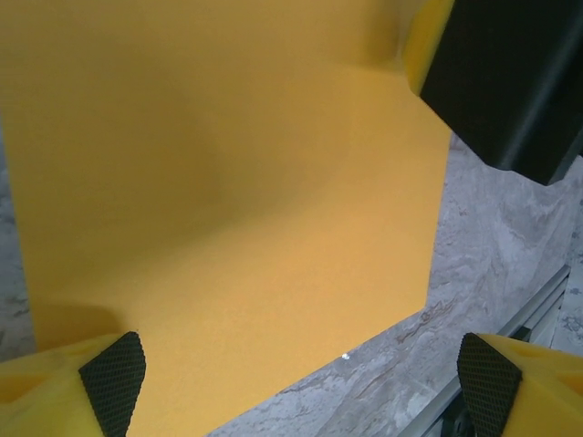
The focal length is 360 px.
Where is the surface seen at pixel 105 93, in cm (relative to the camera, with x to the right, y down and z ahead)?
(-4.2, -2.8, 8.0)

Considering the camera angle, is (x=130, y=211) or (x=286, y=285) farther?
(x=286, y=285)

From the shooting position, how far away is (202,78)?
9.4cm

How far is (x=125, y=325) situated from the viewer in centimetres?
9.6

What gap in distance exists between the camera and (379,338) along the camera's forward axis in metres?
0.192

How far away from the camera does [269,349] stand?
0.444 feet

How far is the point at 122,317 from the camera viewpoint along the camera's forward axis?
9.5 cm

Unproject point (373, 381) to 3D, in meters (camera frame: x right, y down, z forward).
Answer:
(0.046, 0.091, 0.198)

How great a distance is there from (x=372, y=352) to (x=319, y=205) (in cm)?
10.0

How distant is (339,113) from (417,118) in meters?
0.054

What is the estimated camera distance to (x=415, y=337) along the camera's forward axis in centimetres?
22.2

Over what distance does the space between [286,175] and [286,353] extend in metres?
0.071

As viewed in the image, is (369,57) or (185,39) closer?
(185,39)

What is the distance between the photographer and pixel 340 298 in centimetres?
15.7

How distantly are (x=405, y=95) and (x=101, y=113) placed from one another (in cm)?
12.4

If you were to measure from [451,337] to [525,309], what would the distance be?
210mm

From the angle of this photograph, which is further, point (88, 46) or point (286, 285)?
point (286, 285)

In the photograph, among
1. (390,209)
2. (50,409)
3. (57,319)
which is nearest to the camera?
(50,409)

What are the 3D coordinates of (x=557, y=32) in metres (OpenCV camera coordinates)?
(0.066, -0.046, 0.086)

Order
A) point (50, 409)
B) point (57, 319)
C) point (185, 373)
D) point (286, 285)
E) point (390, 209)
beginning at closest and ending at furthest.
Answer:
point (50, 409) < point (57, 319) < point (185, 373) < point (286, 285) < point (390, 209)

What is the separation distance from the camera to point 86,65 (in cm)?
7.7

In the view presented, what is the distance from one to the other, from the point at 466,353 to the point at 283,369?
7.7 centimetres

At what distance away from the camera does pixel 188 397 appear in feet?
0.378
